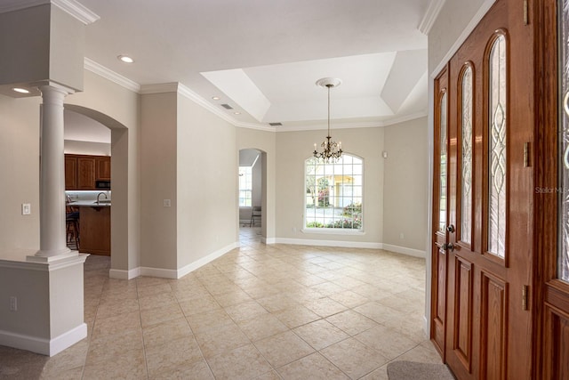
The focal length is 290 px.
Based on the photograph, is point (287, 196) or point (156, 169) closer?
point (156, 169)

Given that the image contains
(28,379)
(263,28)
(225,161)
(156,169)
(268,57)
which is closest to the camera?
(28,379)

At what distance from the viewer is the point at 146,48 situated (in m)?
3.30

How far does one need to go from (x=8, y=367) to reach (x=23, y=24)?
112 inches

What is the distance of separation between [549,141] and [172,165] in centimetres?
432

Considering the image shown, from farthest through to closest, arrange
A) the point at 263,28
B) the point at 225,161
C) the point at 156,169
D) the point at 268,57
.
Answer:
1. the point at 225,161
2. the point at 156,169
3. the point at 268,57
4. the point at 263,28

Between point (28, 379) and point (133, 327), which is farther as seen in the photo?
point (133, 327)

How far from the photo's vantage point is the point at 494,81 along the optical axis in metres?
1.63

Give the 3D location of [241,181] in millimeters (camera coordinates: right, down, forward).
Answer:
(-1724, -320, 11469)

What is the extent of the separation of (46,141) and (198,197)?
108 inches

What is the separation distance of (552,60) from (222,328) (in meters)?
3.11

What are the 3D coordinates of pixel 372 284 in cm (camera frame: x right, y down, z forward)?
(131, 141, 429)

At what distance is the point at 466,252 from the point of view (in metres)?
1.95

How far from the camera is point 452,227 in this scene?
7.19 feet

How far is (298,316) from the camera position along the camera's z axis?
10.5 ft

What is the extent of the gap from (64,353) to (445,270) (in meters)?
3.28

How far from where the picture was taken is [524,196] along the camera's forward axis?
127 cm

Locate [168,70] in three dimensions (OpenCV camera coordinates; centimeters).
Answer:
(-158, -162, 390)

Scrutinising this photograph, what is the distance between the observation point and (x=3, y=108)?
2.79 m

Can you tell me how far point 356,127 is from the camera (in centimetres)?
683

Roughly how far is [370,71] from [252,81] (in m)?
2.08

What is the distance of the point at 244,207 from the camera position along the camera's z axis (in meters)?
11.2

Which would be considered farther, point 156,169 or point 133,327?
point 156,169
